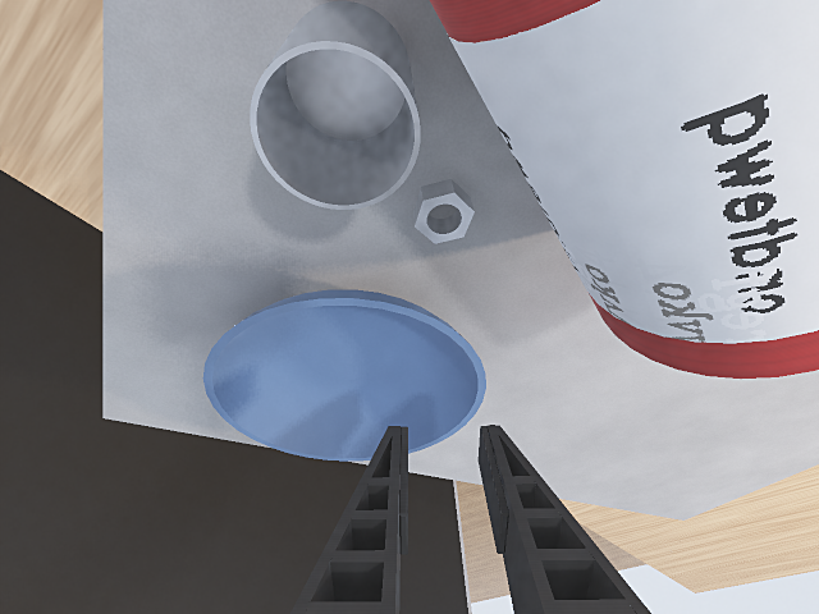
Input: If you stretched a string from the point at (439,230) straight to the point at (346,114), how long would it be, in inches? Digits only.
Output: 1.7
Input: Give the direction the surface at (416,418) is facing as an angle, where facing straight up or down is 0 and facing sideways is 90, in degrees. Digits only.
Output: 53
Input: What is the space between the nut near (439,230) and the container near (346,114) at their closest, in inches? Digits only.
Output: 0.8
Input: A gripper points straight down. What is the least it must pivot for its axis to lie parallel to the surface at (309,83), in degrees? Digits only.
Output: 90
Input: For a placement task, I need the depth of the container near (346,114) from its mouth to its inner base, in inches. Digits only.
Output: 1.3
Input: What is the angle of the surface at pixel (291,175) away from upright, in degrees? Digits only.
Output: 1
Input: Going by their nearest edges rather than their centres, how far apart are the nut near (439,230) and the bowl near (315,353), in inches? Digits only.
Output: 0.8
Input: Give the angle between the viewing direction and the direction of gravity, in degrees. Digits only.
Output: 45
